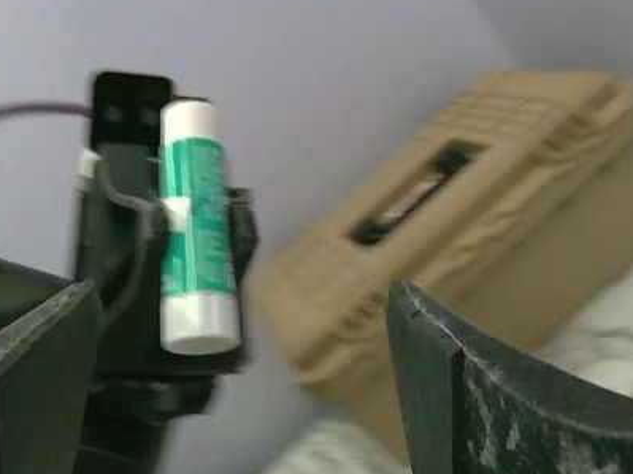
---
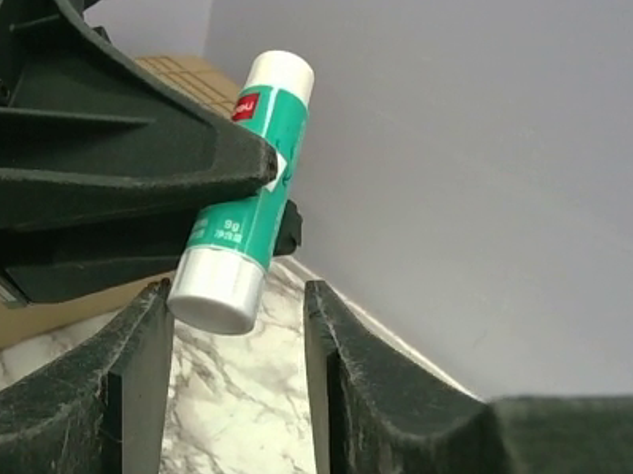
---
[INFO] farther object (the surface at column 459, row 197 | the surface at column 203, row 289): The surface at column 459, row 197
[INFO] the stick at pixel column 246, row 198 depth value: 13.8 centimetres
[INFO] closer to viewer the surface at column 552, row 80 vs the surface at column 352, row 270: The surface at column 552, row 80
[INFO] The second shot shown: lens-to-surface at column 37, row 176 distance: 13.3 centimetres
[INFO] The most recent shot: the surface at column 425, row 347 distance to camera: 77.5 centimetres
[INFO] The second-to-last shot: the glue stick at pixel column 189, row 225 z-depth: 16.8 centimetres
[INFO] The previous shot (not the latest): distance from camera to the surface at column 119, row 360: 22.3 centimetres
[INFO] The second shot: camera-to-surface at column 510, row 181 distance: 65.1 centimetres
